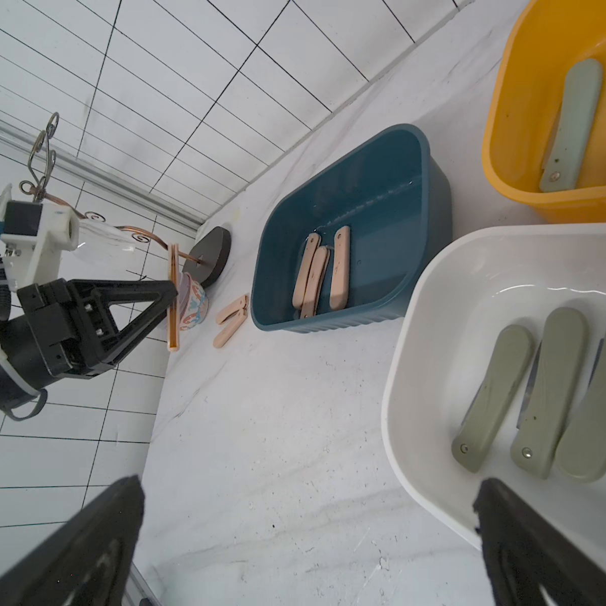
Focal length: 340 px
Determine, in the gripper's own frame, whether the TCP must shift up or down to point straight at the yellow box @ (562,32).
up
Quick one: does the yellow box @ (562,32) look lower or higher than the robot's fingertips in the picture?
higher
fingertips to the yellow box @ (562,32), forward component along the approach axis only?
approximately 0.236 metres
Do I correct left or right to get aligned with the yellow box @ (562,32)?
right
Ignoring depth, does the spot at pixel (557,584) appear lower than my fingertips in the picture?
yes
